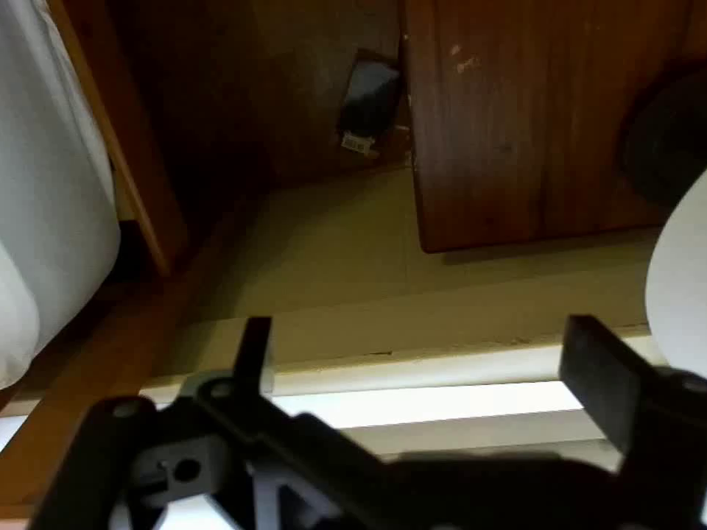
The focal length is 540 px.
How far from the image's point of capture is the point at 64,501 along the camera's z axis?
0.08 meters

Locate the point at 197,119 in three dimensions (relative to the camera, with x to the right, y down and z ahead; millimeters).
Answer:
(-335, -311, 1139)

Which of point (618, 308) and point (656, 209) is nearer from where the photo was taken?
point (618, 308)

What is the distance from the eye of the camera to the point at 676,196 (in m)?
0.60

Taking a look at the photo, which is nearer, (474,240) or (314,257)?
(474,240)

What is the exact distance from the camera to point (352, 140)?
1109 mm

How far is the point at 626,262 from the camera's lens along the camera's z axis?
0.67 m

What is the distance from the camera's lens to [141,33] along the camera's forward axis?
3.476 feet

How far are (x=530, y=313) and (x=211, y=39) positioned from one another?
82.0 centimetres

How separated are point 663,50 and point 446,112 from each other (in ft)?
0.72

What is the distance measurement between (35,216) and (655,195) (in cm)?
64.4

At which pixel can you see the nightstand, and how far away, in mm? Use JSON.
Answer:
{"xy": [508, 147], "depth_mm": 631}

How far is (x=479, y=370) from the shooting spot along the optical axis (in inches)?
22.72

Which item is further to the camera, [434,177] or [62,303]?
[434,177]

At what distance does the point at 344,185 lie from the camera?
3.621ft

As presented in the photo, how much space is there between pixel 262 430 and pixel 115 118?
1.996 feet

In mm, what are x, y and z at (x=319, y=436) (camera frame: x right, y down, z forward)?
(-6, 30, 93)

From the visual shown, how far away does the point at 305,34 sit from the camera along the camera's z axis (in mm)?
1041
